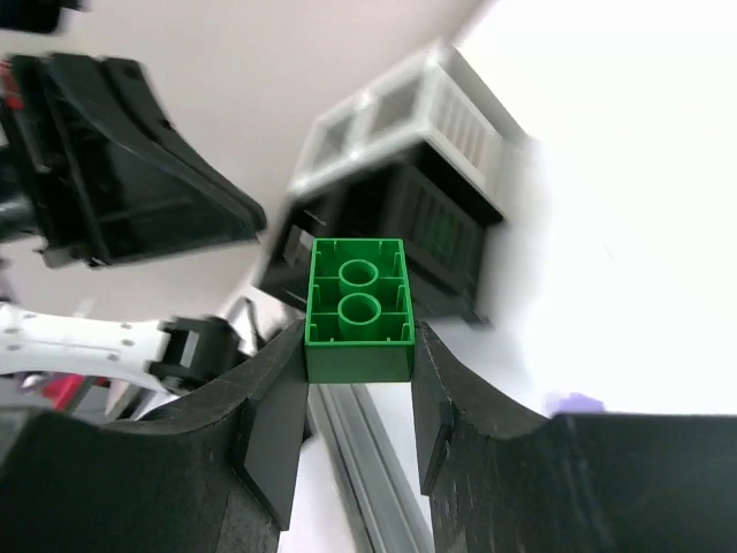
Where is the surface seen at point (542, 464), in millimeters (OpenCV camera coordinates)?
(13, 16, 37)

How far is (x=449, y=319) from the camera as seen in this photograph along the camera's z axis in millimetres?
390

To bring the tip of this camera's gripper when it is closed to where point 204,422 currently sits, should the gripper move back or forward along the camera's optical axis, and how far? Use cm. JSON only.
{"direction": "back", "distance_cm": 8.1}

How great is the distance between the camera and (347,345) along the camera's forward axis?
0.432 feet

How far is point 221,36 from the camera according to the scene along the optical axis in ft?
2.002

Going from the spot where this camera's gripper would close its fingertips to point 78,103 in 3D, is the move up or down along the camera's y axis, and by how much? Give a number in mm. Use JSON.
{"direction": "up", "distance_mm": 96}

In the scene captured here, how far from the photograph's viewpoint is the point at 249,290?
0.760 meters

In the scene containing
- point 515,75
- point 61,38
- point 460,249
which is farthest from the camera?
point 61,38

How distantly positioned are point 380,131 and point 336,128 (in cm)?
8.5

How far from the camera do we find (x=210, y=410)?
7.6 centimetres

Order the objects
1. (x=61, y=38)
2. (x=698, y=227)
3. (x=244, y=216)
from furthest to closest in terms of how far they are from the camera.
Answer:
1. (x=61, y=38)
2. (x=698, y=227)
3. (x=244, y=216)

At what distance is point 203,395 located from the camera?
0.085 meters

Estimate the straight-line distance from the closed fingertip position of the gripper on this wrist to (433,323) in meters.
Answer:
0.286

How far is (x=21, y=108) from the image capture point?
7.94 inches

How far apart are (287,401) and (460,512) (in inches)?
2.08

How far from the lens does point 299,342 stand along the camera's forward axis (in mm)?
122

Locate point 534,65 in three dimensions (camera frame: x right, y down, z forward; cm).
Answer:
(17.4, -23.2, 50.0)

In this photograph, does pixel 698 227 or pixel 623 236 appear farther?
pixel 623 236

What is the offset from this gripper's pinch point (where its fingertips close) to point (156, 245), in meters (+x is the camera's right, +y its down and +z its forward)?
(-0.108, -0.033, 0.081)

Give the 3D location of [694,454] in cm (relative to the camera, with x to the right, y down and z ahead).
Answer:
(2.2, 1.3, 3.1)

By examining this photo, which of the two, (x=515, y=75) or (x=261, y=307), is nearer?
(x=515, y=75)

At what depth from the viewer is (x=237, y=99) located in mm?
654

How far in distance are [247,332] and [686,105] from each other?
0.601m

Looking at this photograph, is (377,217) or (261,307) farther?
(261,307)

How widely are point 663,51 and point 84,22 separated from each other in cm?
64.9

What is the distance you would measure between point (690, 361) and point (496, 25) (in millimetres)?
507

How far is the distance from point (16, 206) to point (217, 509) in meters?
0.245
